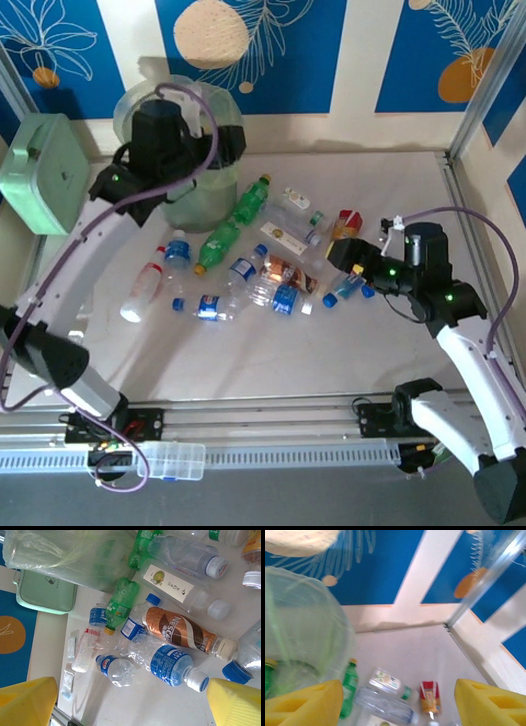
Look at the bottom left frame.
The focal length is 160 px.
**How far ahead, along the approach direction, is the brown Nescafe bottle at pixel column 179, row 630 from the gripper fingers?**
Around 17.0 cm

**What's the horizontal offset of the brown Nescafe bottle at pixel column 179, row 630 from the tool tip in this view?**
8.1 cm to the right

